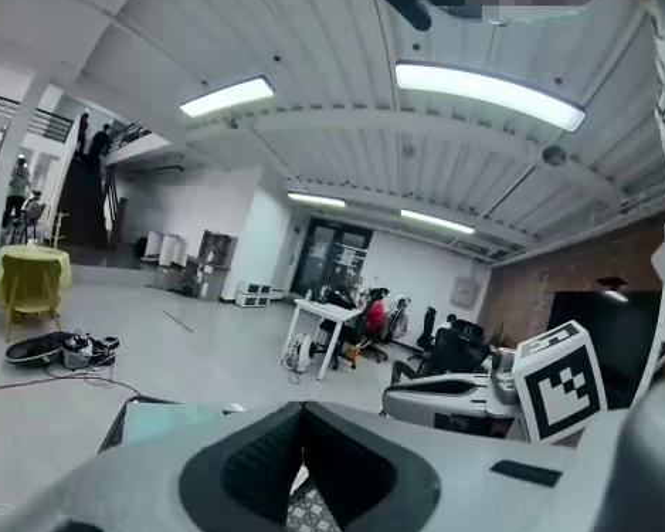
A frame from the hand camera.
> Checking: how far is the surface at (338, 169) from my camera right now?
Looks like 3.60 meters.
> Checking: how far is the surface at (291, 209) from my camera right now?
Roughly 5.19 meters.
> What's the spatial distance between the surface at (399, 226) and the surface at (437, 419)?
~5.27 meters
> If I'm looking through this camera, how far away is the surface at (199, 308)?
About 2.99 meters.
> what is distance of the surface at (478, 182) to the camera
Close to 2.61 meters.
